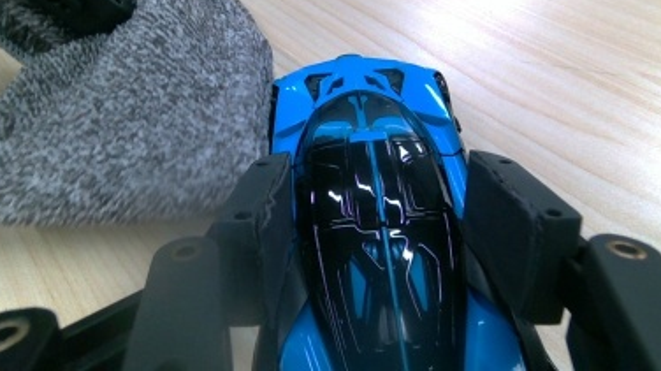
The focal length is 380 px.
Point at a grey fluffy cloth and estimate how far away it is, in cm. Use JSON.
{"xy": [120, 136], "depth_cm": 12.0}
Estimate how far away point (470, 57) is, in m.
0.18
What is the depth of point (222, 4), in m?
0.17
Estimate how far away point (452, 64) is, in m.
0.18
